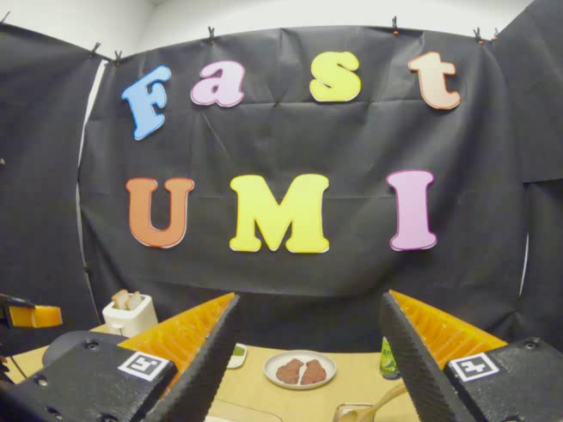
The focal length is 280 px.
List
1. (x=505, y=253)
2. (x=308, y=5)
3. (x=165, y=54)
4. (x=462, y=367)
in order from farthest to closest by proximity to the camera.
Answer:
1. (x=308, y=5)
2. (x=165, y=54)
3. (x=505, y=253)
4. (x=462, y=367)

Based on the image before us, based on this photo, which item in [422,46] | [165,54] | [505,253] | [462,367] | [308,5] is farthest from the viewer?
[308,5]

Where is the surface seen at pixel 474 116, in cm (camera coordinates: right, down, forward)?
(74.1, -40.5, 81.1)

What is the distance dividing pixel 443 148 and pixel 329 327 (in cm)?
83.1

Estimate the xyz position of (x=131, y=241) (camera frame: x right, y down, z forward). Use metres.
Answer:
(-0.591, 0.146, 0.960)

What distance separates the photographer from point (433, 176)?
2.766 ft

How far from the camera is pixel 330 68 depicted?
0.934 m

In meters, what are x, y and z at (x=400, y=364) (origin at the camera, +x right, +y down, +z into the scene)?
(0.052, 0.082, 0.099)

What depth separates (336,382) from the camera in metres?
0.592

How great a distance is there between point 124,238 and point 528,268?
5.061 ft

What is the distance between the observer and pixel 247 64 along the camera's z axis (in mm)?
971

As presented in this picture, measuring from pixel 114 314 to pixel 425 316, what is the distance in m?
0.841

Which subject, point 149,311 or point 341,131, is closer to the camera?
point 149,311

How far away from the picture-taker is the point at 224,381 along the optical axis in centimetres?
60.6

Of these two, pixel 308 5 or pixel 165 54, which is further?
pixel 308 5

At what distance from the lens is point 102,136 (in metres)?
0.923

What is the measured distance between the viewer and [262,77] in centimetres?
97.1

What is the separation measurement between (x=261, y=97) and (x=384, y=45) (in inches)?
23.26

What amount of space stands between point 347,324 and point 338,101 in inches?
36.09

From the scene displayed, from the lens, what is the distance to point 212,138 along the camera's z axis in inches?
38.82

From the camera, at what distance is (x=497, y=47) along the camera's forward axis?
2.504 ft

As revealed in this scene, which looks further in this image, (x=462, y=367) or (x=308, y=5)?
(x=308, y=5)

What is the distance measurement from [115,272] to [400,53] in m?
1.563
